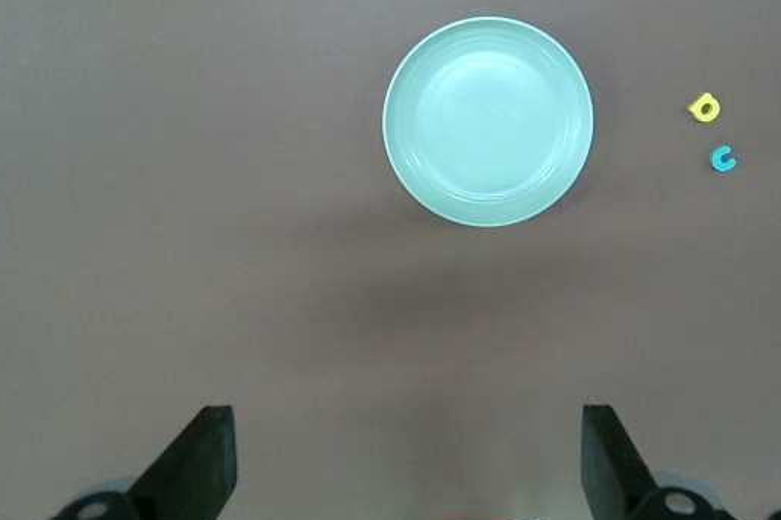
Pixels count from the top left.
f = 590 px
Planning a pinch grasp on the green plate: how wide is it?
Answer: Approx. 197 millimetres.
How far does the camera sit from the green plate?
Answer: Approx. 571 millimetres.
